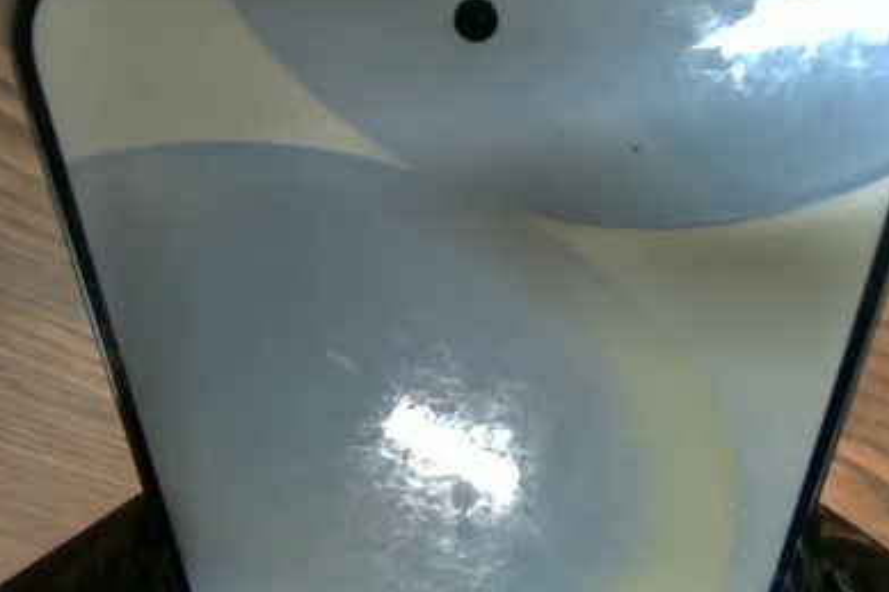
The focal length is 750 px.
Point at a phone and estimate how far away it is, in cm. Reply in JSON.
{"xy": [487, 190], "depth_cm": 6.4}
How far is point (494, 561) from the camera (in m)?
0.09
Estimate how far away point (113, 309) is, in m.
0.07
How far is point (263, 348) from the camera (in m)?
0.07
